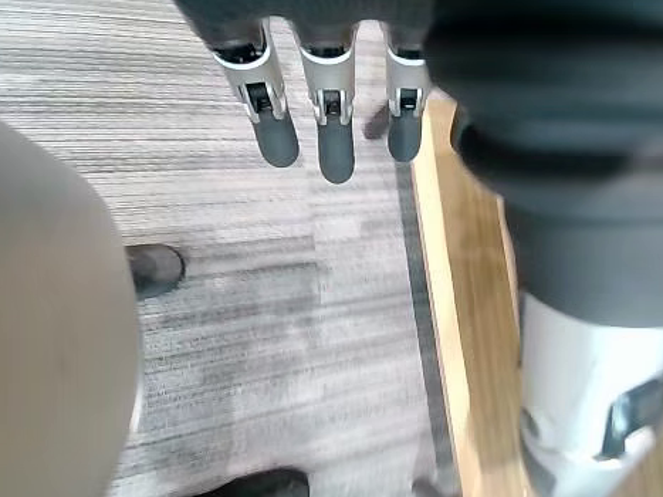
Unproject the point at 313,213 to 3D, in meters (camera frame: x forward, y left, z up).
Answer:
(0.588, 0.024, 0.048)

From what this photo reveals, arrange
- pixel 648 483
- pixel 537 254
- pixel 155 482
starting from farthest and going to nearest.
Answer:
pixel 155 482
pixel 648 483
pixel 537 254

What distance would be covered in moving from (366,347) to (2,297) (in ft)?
1.644

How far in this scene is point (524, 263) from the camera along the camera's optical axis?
0.062 m

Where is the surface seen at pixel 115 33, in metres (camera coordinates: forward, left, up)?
(0.547, 0.262, 0.264)

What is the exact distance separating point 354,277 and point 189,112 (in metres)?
0.301

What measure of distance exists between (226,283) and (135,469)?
0.229m

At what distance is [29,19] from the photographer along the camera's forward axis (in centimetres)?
52.7

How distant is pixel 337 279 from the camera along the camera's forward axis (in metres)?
0.591

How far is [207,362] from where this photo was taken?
0.544m

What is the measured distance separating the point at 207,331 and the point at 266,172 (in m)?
0.214

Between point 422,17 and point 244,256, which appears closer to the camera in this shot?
point 422,17

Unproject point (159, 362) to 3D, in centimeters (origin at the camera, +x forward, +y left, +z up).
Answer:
(53.0, 19.9, -13.3)

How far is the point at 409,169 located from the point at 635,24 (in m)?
0.605

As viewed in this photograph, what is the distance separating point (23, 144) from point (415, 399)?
0.562 m

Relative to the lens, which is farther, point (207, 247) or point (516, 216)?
point (207, 247)

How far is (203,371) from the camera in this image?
0.542 m

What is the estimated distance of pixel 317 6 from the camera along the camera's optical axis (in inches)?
2.83

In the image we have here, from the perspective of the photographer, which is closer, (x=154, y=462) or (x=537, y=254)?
(x=537, y=254)

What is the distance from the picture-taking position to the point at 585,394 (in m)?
0.063

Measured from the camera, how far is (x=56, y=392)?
0.147m

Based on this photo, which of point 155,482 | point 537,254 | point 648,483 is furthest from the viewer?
point 155,482

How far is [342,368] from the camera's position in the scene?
0.586 meters
